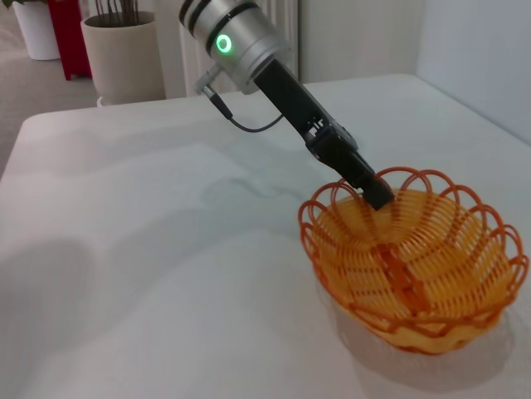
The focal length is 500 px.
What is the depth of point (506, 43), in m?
0.59
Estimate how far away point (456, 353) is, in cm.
32.5
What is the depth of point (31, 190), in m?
0.52
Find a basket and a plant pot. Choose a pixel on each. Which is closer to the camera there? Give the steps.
Basket: pixel (428, 269), depth ≈ 37.2 cm
Plant pot: pixel (124, 58), depth ≈ 181.6 cm
Compare the depths: 37.2 < 181.6
Closer: basket
